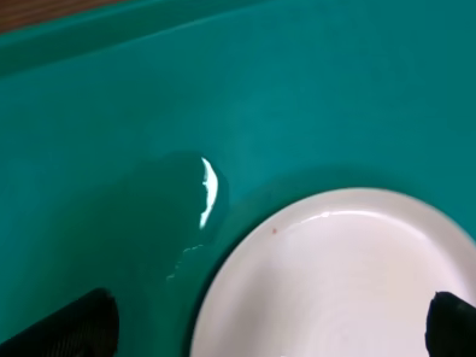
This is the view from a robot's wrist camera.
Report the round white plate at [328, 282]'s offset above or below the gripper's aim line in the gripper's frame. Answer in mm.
92 down
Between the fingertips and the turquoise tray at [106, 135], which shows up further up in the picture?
the turquoise tray at [106, 135]
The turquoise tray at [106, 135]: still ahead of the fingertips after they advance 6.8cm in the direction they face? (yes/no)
yes
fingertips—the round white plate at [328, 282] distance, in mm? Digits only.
149
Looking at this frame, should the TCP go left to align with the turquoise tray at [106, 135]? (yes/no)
yes
